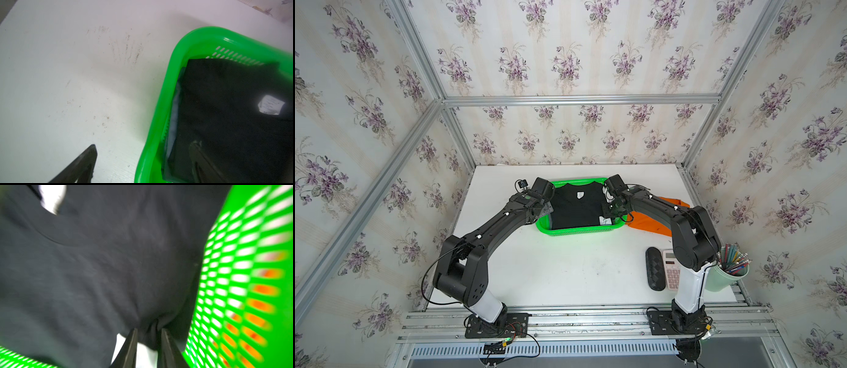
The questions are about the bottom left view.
Question: if the hand moves 2 centimetres straight ahead, does it still fall short of the black t-shirt at 95,264
Answer: yes

Question: To get the black t-shirt at 95,264 straight ahead of the gripper, up or down in its camera view?
Answer: up

Question: Please report the left/right offset of the black t-shirt at 95,264 from the gripper.
Answer: 5.5 centimetres to the left

